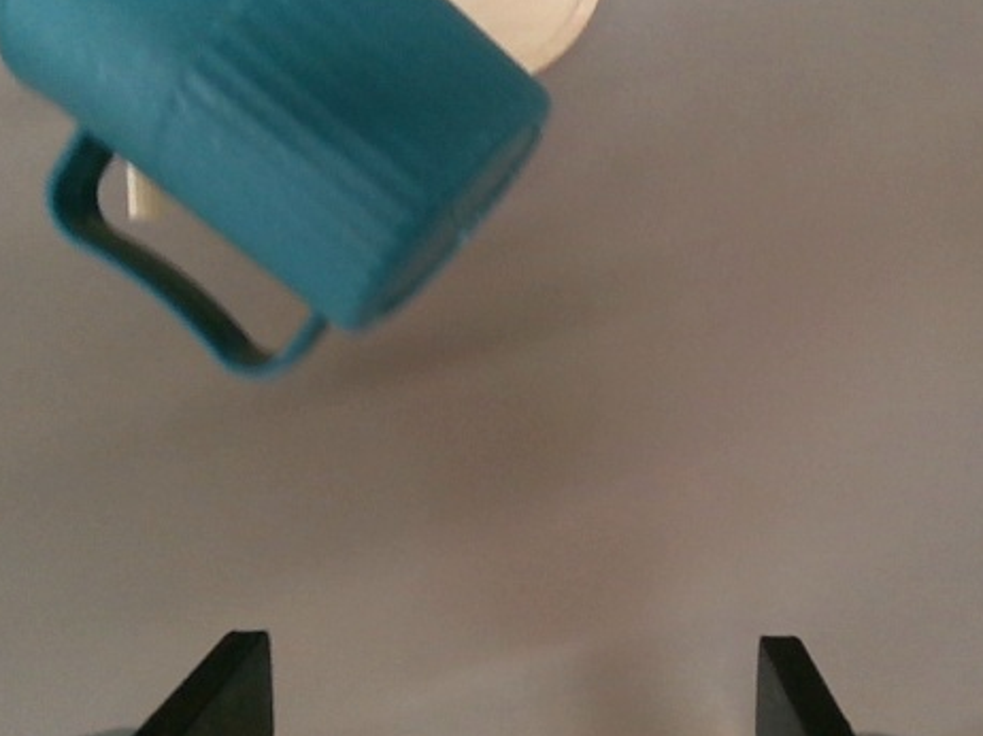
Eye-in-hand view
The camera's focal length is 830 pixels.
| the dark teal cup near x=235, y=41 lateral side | Left. |
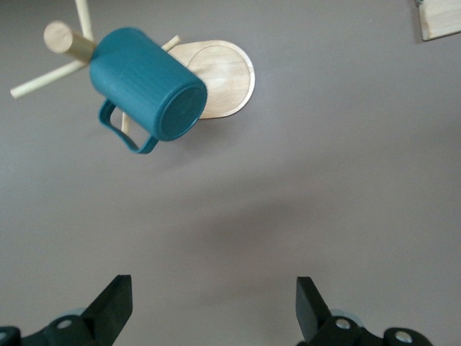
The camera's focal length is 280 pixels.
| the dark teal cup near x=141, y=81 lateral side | Left. |
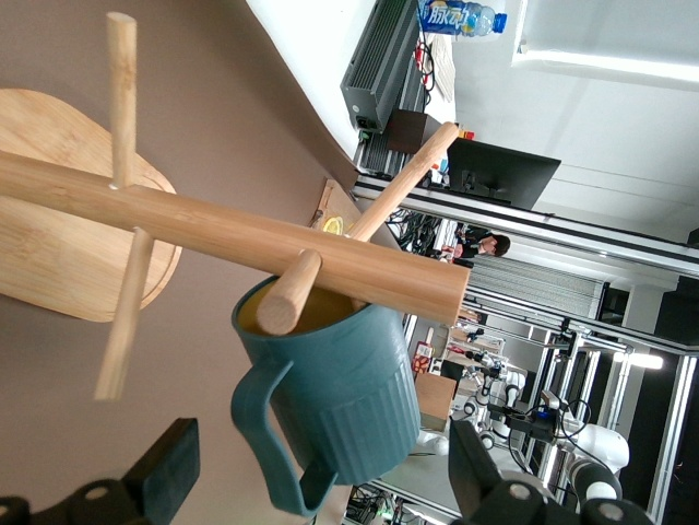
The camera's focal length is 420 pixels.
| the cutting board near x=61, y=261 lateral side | Left. |
